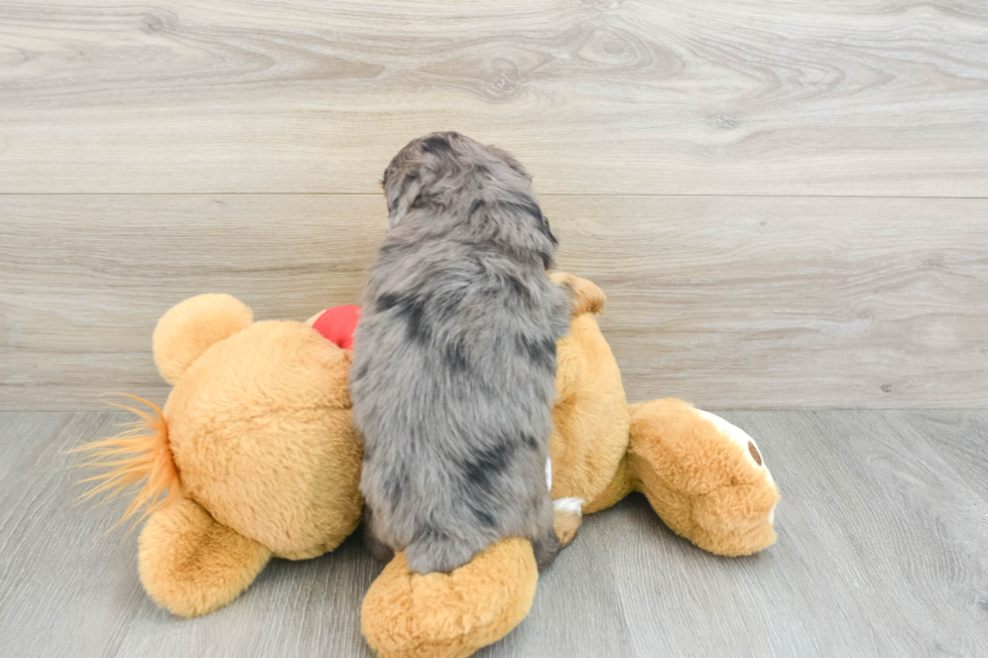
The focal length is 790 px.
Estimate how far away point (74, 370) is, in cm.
67.9
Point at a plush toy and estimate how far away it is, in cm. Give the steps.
Pixel: (306, 459)
Endpoints: (85, 449), (775, 490)
Size in the image = √((775 − 85)² + (490 − 449)²) = 691 px
True size ≈ 41.3 cm
Depth = focal length × true size / size in the image = 790 × 41.3 / 691 = 47.2 cm
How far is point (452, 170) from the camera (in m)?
0.480
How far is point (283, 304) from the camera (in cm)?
65.4
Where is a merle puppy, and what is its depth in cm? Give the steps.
Pixel: (459, 359)
Endpoints: (450, 570), (462, 135)
Size in the image = √((462 − 450)² + (570 − 135)²) = 435 px
True size ≈ 24.2 cm
Depth = focal length × true size / size in the image = 790 × 24.2 / 435 = 43.9 cm
